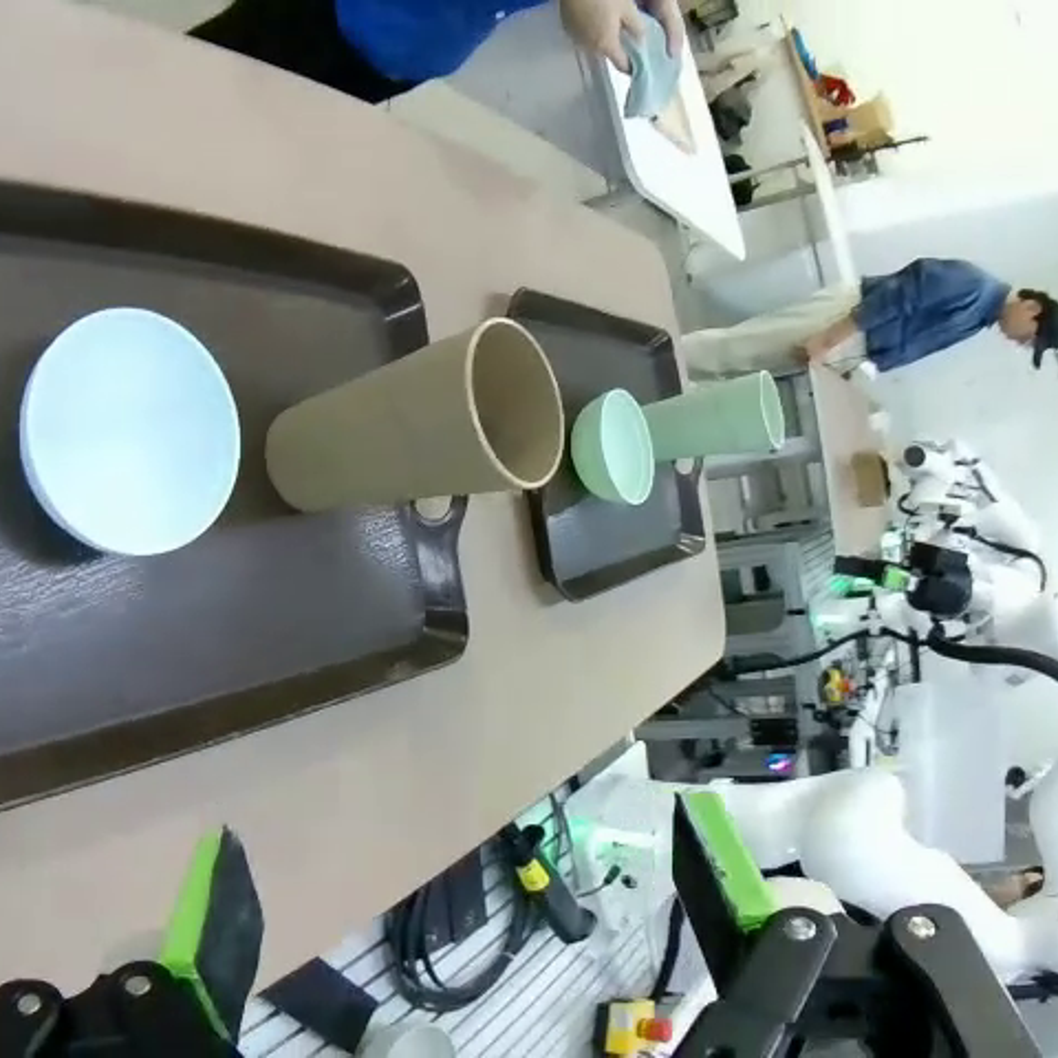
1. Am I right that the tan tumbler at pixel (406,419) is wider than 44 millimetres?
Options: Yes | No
Yes
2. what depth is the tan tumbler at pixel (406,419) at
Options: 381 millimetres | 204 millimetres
381 millimetres
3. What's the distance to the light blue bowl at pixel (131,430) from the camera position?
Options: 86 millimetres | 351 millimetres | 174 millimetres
351 millimetres
